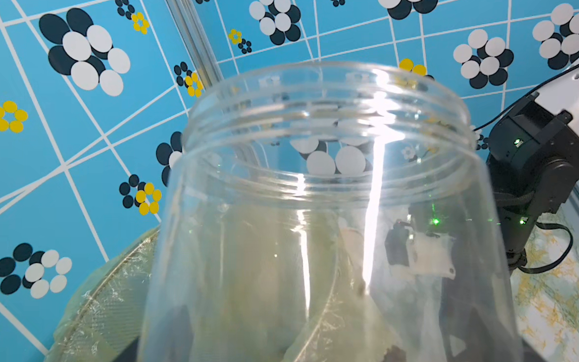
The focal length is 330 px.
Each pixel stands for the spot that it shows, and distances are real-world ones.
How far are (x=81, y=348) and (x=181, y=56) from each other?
21.27 inches

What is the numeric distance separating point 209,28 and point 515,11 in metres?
0.613

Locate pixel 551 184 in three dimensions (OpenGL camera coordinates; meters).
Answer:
(0.231, -0.004, -0.270)

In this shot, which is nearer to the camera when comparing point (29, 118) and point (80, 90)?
point (29, 118)

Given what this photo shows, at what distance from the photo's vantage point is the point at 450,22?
1.851 feet

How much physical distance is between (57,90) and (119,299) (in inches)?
11.82

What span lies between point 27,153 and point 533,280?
2.425 ft

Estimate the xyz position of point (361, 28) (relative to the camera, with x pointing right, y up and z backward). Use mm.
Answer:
(146, 288, -623)

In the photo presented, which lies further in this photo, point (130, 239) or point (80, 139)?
point (130, 239)

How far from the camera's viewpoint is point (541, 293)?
0.478 meters

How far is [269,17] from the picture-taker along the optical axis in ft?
2.185

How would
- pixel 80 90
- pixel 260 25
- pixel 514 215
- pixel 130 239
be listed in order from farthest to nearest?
pixel 260 25 > pixel 130 239 > pixel 80 90 > pixel 514 215

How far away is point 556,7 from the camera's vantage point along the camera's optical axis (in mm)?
497

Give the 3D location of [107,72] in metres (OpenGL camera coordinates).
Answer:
(-0.298, 0.171, -0.560)

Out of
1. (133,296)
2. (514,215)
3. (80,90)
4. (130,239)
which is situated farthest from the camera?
(130,239)

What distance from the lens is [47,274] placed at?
483 millimetres

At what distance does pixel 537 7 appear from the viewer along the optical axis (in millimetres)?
506

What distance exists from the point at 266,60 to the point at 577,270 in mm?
667

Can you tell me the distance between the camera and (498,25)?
0.541 m

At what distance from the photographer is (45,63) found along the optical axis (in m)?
0.481

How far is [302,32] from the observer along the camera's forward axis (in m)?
0.662

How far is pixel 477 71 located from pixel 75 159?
70.6cm

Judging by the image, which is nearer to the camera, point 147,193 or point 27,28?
point 27,28
